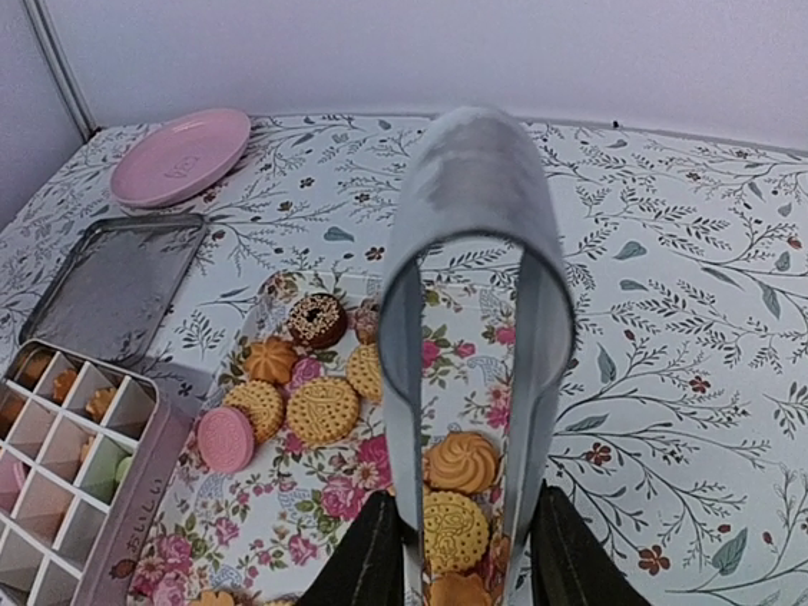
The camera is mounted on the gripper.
Query: Advance the TCP 20 centimetres along its approach direction: would it remain short of the flowered tray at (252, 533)?
Result: nope
Query: To center the flowered tray on the gripper's axis, what sideways and vertical motion is required (centimetres)? No need to be exact. Don't use digits.
Result: left thirteen centimetres, then down seventeen centimetres
